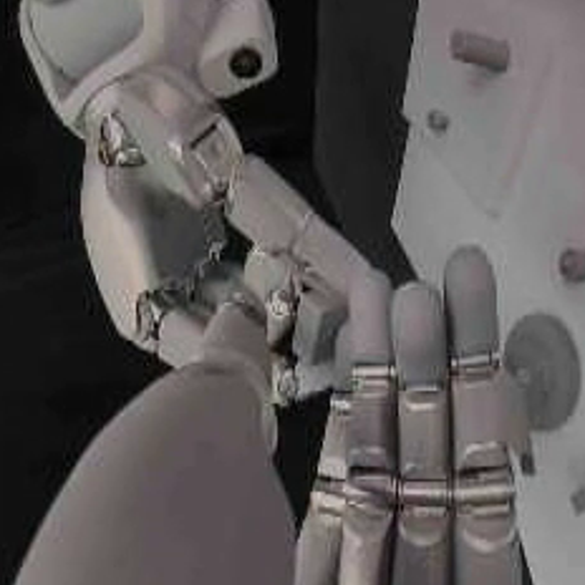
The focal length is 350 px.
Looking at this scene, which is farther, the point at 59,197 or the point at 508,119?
the point at 59,197

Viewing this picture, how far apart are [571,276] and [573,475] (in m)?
0.097

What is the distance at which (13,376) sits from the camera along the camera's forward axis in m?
0.875

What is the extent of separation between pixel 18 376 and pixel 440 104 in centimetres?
118.3

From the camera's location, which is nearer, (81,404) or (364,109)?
(364,109)

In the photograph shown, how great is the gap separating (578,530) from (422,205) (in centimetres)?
27.4

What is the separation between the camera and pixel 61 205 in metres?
1.485

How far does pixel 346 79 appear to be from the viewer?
0.539 m

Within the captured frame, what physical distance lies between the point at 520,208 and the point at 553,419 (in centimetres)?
11.0

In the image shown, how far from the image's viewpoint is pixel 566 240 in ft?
0.564

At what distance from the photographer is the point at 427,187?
337 millimetres

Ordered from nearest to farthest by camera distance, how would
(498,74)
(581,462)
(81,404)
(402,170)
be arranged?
(581,462), (498,74), (402,170), (81,404)

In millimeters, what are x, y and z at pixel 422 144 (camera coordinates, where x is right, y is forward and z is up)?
(126, 333, 121)

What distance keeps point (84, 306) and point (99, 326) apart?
123 millimetres

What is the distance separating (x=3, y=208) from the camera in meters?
1.383

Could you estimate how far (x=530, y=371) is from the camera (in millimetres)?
187

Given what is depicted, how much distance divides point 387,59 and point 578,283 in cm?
31.4

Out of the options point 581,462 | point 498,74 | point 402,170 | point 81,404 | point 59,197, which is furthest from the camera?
point 59,197

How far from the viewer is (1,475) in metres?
0.668

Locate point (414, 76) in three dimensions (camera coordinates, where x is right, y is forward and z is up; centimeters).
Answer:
(11.0, 30.1, 16.4)

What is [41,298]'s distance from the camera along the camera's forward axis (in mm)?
1095

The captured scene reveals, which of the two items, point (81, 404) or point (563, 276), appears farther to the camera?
point (81, 404)

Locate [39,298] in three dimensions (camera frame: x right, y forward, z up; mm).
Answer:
(-928, 1100, 37)
